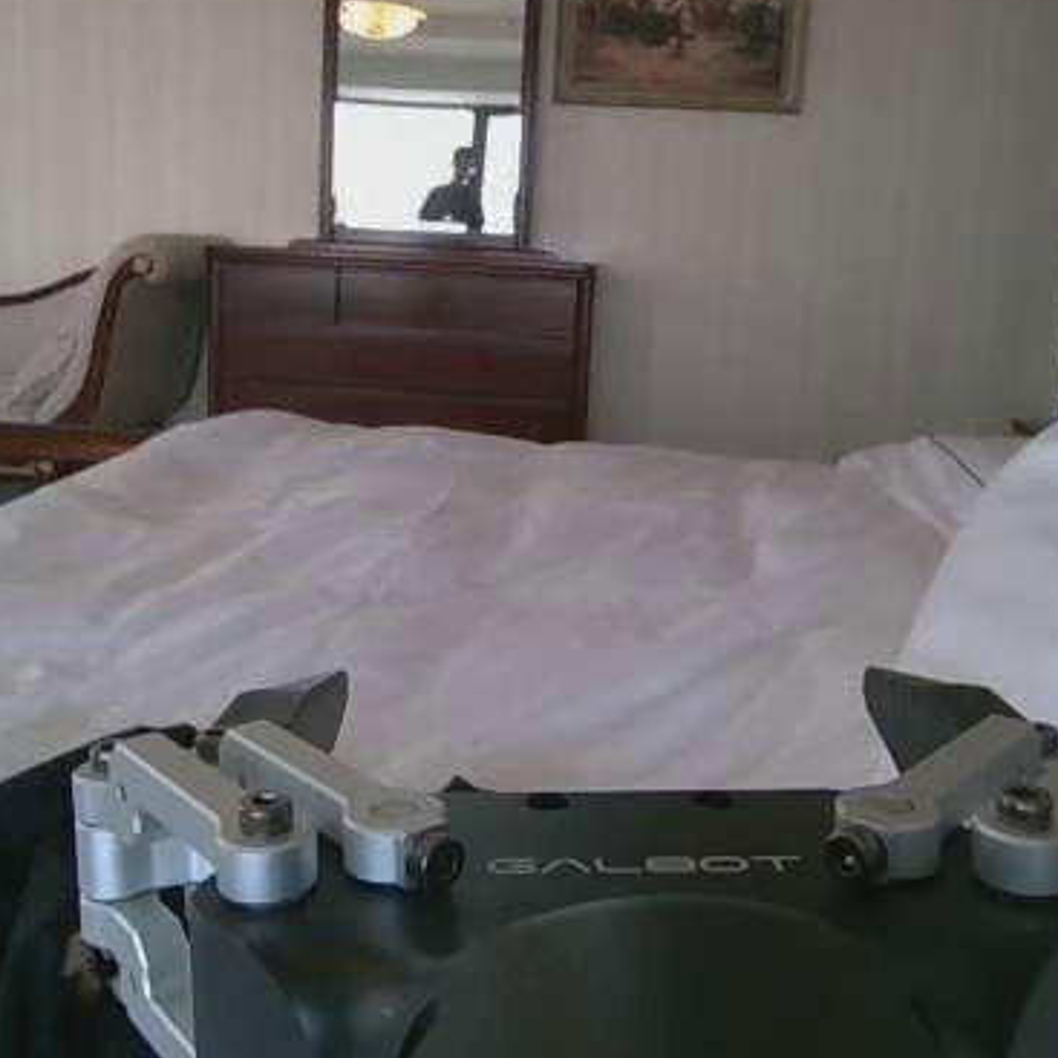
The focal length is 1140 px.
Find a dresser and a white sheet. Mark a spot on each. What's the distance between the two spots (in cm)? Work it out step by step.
Dresser: pixel (327, 330), depth ≈ 333.3 cm
White sheet: pixel (552, 618), depth ≈ 100.4 cm
Offset across the image ≈ 79.6 cm
Depth offset = 333.3 - 100.4 = 232.9 cm
Total distance = sqrt(offset across the image^2 + depth offset^2) = sqrt(79.6^2 + 232.9^2) = 246.1 cm
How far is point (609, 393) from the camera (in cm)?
377.0
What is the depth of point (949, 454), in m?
1.625
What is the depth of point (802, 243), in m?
3.658
